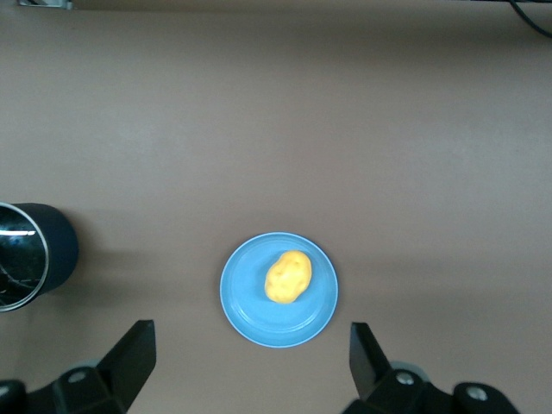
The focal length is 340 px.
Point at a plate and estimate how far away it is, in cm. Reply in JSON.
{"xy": [271, 323], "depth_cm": 58.4}
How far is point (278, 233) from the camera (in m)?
0.57
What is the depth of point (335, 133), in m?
0.57
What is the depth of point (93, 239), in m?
0.59
